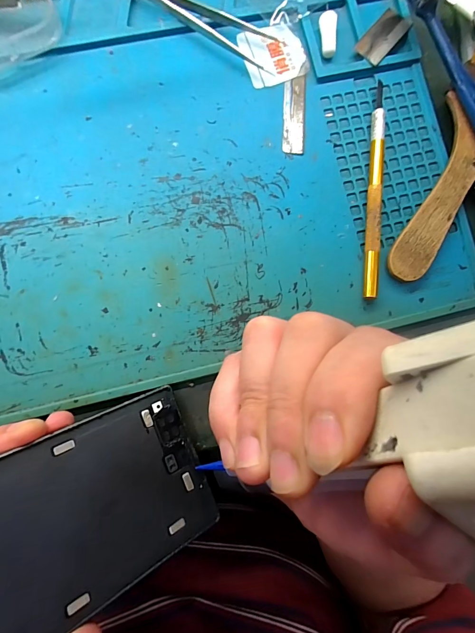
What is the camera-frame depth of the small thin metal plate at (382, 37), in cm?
20.2
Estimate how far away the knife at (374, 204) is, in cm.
19.5
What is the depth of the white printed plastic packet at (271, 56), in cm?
20.0
